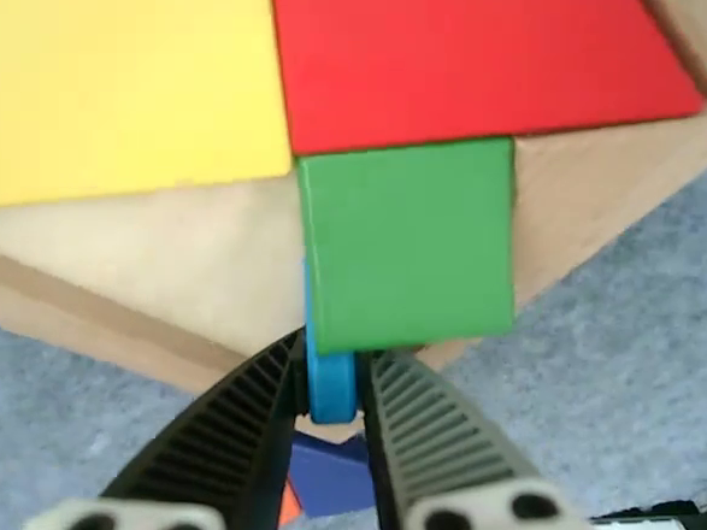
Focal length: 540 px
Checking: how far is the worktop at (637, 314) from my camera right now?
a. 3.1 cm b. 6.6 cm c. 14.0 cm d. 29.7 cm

c.

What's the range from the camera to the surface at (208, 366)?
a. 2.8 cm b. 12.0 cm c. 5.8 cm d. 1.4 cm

b.

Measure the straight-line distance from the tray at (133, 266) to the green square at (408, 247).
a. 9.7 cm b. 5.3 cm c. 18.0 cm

b.

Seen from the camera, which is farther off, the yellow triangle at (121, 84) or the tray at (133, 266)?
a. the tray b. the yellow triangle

a.

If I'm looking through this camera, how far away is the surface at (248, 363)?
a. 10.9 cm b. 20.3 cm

a.

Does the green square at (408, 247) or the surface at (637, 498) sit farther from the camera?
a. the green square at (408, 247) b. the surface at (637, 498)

b.

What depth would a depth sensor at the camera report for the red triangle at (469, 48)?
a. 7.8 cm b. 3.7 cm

a.

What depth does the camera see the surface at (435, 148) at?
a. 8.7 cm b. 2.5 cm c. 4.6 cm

a.

